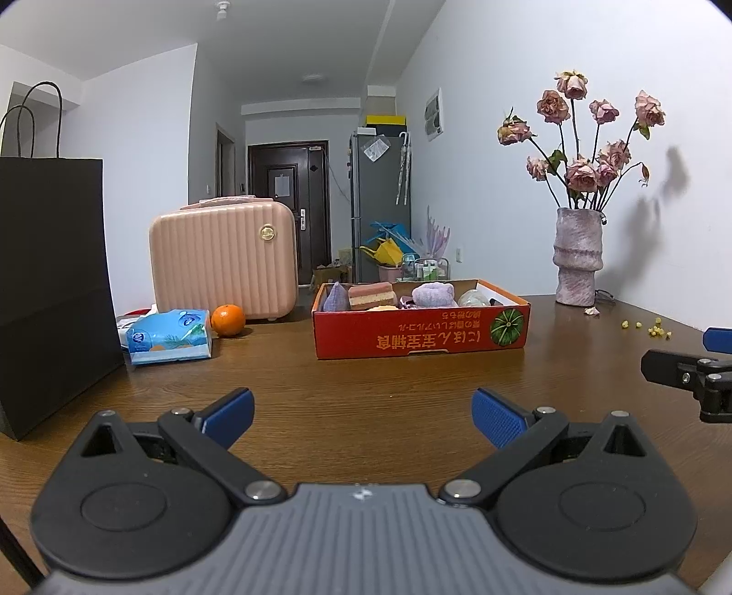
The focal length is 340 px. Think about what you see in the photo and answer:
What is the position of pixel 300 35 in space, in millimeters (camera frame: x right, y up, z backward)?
(-572, 2410, -2312)

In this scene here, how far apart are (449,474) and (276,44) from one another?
11.385ft

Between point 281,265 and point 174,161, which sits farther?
point 174,161

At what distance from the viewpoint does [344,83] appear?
354.2cm

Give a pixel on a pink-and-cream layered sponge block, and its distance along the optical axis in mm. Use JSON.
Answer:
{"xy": [371, 295], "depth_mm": 531}

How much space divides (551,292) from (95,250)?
4.425 ft

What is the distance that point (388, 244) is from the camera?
2849mm

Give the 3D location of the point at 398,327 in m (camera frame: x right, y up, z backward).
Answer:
(0.046, -0.029, -0.470)

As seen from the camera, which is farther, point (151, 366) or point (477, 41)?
point (477, 41)

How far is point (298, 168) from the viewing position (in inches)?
179.28

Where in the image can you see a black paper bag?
[50,274]

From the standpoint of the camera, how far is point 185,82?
7.165ft

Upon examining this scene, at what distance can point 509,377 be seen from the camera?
40.1cm

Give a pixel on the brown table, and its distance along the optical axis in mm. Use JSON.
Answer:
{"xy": [366, 379], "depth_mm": 416}

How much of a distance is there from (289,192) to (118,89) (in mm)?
2863

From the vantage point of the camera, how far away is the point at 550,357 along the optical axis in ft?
1.483

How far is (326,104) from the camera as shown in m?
4.067

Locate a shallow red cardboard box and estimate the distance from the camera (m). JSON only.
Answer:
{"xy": [421, 327], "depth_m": 0.472}

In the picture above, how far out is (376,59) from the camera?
270.4cm

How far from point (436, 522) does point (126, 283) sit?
3.288 meters
